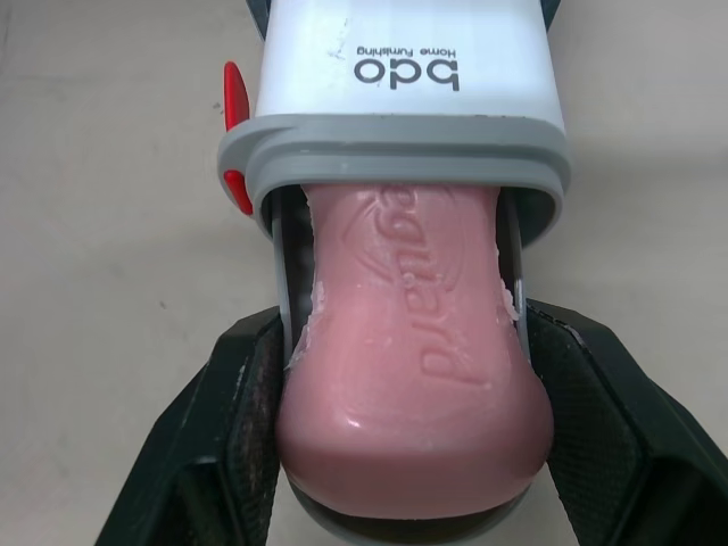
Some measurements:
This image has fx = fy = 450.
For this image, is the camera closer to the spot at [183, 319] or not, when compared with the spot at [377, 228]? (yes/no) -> No.
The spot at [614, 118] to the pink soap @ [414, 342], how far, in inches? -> 4.2in.
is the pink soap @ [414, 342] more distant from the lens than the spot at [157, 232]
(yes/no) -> No.
